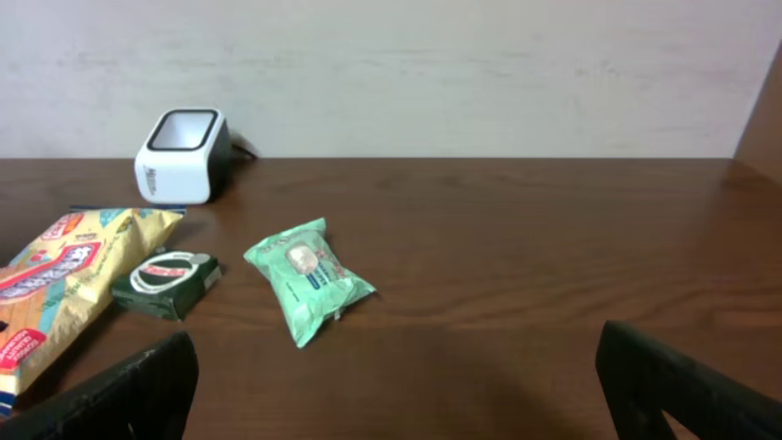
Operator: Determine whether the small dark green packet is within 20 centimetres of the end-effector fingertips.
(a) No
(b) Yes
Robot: a
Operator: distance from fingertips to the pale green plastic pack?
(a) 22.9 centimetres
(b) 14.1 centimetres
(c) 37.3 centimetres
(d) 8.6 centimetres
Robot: a
